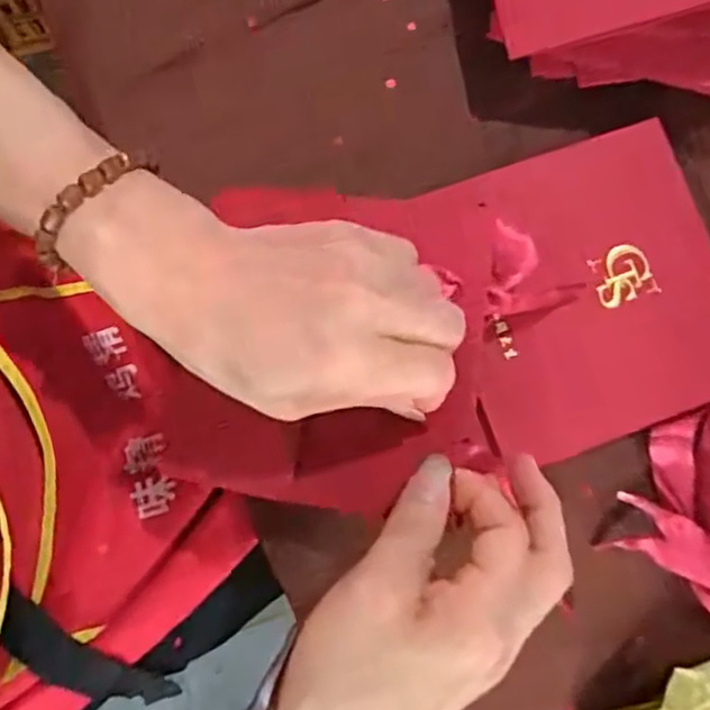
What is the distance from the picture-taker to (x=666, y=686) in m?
0.368

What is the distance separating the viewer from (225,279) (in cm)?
24.8

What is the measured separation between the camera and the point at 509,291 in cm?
32.3

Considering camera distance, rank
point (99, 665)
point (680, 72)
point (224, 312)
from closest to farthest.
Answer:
point (224, 312) < point (680, 72) < point (99, 665)

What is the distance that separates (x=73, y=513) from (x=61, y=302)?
120 millimetres

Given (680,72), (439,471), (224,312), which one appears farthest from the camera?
(680,72)

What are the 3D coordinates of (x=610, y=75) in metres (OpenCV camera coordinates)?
(0.131, -0.146, 0.362)

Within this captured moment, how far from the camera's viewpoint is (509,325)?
35.5 cm

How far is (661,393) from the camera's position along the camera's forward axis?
0.361 m

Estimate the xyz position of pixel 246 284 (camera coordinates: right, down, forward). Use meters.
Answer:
(-0.038, -0.026, 0.247)

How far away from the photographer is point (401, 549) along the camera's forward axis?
266 millimetres

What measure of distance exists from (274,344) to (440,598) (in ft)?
0.332

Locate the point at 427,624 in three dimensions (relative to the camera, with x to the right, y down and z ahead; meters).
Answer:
(0.022, 0.084, 0.253)

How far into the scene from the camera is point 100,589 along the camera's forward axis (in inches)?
16.36

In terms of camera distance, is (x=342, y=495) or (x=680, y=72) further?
(x=680, y=72)

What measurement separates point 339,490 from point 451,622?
7.8cm

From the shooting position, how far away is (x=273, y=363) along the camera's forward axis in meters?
0.244

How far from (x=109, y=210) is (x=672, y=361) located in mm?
270

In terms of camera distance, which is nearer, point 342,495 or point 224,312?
point 224,312

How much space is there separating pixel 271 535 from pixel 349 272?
0.249m

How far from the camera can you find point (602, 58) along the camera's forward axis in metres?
0.357

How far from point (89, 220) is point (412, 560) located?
16.4cm

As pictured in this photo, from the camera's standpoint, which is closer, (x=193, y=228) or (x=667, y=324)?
(x=193, y=228)
